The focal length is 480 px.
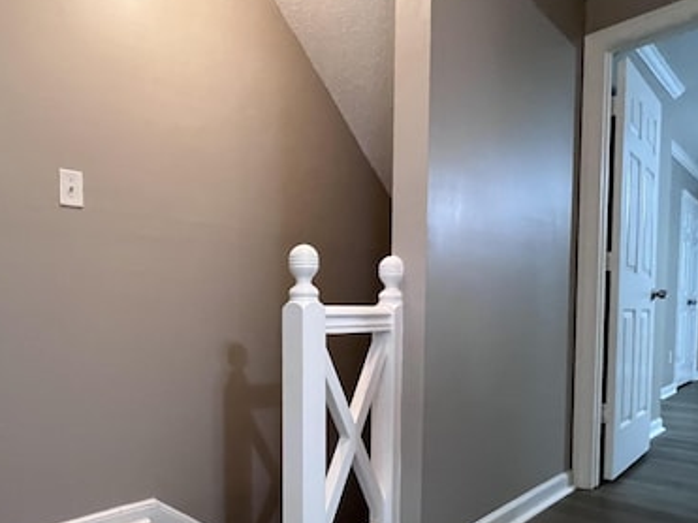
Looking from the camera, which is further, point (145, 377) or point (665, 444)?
point (665, 444)

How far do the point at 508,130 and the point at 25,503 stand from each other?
6.75 feet

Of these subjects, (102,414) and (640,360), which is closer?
(102,414)

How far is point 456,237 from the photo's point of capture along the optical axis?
160cm

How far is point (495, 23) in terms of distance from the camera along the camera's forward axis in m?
1.90

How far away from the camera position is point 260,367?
205 centimetres

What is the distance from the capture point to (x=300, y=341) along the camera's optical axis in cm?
117

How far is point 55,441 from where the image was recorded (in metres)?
1.36

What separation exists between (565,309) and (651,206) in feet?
3.89

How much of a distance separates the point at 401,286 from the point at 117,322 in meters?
0.97

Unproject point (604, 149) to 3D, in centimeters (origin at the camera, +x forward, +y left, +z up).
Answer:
(245, -110, 46)

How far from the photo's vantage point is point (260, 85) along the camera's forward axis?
218 cm

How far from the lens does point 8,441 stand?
1.27m

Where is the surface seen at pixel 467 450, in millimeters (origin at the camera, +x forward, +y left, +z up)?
(1611, -383, -642)

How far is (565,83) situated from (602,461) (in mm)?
1727

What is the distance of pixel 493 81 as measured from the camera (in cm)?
186

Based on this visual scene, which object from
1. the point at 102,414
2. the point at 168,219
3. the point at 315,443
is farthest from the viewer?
the point at 168,219

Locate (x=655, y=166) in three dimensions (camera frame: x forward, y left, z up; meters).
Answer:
(3.22, -1.73, 0.50)

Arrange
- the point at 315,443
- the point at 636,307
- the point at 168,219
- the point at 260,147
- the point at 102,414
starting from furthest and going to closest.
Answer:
the point at 636,307 → the point at 260,147 → the point at 168,219 → the point at 102,414 → the point at 315,443

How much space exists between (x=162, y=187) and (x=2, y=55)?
1.94 feet

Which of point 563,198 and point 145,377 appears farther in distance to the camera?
point 563,198

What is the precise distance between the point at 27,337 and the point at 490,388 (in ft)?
5.09

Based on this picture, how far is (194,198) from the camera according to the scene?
1.85 metres
